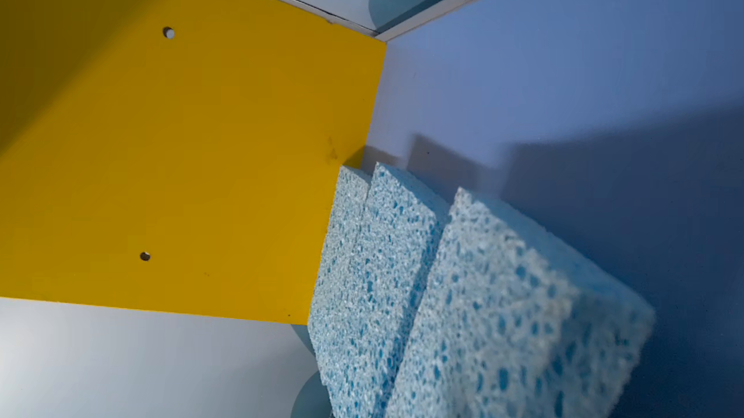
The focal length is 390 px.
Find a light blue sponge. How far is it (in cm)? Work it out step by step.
Pixel: (351, 188)
Edge pixels: (318, 361), (354, 169)
Span in pixels = sqrt((354 - 318)^2 + (361 - 169)^2) = 195 px
True span: about 11.7 cm
Distance = focal length * true span / span in pixels = 390 * 11.7 / 195 = 23.4 cm
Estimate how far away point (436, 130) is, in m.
0.176
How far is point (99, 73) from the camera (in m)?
0.219
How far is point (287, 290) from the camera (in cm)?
29.2
